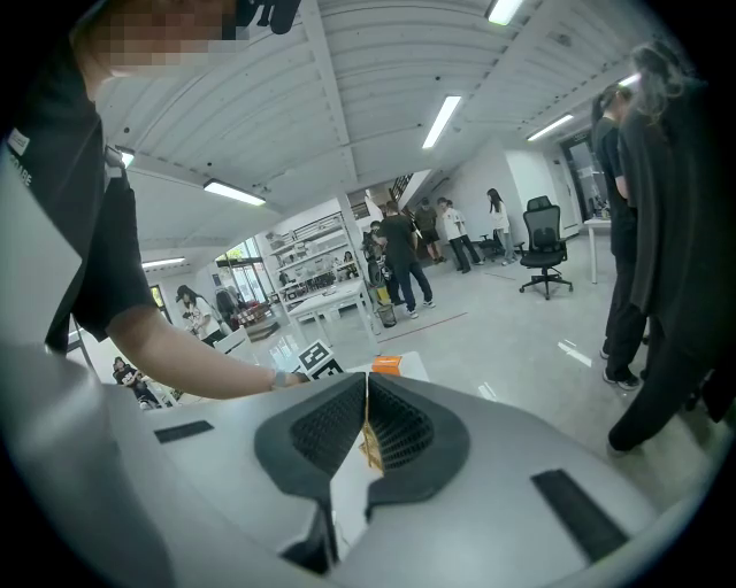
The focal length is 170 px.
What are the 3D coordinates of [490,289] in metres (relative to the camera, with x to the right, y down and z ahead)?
(1.791, -0.007, 2.264)

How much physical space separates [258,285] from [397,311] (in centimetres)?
405.9

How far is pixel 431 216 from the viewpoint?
12.420 feet

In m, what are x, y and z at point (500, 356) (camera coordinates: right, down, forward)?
(1.049, 0.528, 1.141)

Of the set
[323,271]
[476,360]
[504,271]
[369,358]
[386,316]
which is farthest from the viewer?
[323,271]

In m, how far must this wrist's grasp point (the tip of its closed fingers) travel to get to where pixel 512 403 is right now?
1.256

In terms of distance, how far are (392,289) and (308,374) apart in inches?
109.22

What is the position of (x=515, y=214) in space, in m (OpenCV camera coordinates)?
(3.095, -1.615, 2.847)

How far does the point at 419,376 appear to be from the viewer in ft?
2.516

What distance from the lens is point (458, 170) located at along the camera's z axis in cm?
387.6

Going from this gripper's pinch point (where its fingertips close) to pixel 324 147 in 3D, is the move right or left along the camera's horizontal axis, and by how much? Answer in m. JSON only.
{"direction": "left", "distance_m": 0.663}

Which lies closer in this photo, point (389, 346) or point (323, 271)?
point (389, 346)

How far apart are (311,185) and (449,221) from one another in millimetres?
3005

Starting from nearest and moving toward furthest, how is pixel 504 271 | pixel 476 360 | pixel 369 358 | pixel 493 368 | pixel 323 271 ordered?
pixel 493 368 < pixel 476 360 < pixel 369 358 < pixel 504 271 < pixel 323 271

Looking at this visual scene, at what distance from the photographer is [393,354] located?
1719 mm

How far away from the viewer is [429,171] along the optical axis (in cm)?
382.2

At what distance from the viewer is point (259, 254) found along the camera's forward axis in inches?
171.86

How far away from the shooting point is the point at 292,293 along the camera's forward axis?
3.895 metres

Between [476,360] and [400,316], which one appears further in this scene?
[400,316]

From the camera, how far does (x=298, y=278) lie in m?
3.595

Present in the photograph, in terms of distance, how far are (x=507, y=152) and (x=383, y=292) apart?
3986 mm

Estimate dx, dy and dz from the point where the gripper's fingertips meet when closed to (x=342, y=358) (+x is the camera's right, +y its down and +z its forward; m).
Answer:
(-0.309, 0.750, 1.835)

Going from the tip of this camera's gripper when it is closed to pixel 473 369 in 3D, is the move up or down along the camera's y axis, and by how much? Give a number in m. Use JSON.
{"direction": "down", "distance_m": 0.556}

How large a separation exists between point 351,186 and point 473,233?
3495 mm

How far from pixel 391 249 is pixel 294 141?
1.996 m

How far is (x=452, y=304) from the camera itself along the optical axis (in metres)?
2.306
